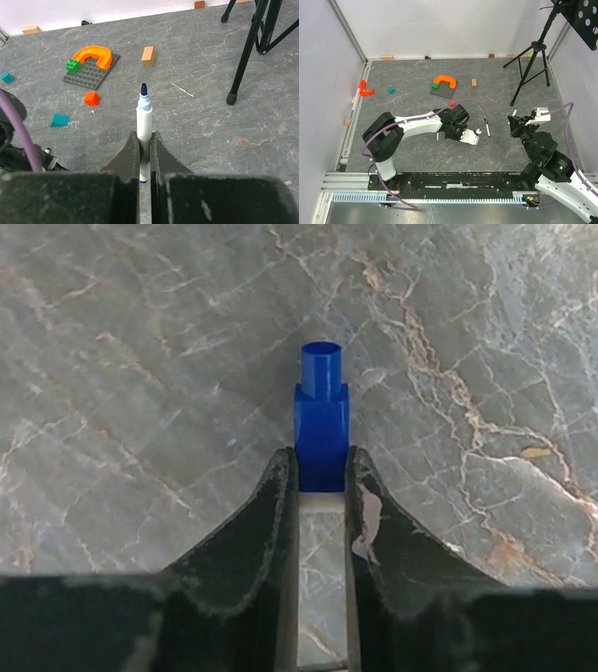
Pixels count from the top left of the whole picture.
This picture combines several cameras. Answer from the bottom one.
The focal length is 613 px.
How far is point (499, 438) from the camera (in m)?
0.15
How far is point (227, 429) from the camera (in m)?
0.16
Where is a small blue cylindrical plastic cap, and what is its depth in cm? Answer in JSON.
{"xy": [321, 408], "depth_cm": 13.6}
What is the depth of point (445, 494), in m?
0.16
